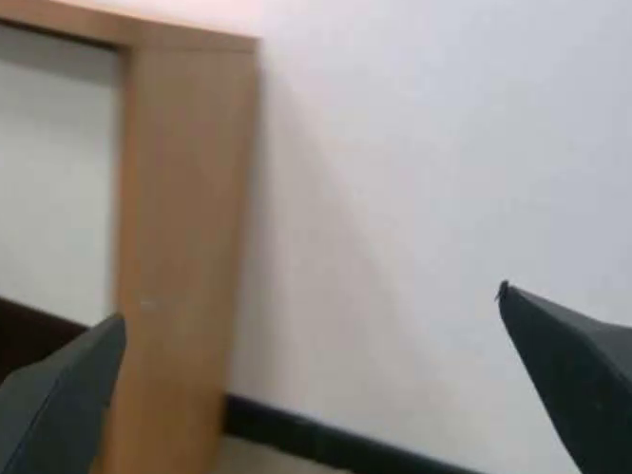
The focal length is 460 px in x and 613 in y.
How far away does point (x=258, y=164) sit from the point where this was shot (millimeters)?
617 millimeters
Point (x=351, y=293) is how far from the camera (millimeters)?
642 millimeters
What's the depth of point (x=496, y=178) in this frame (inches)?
23.4 inches
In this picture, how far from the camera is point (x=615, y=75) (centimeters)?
56.0 centimeters
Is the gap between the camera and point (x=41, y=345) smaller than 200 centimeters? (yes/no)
yes
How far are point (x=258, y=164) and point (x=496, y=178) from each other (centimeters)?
30.2 centimeters
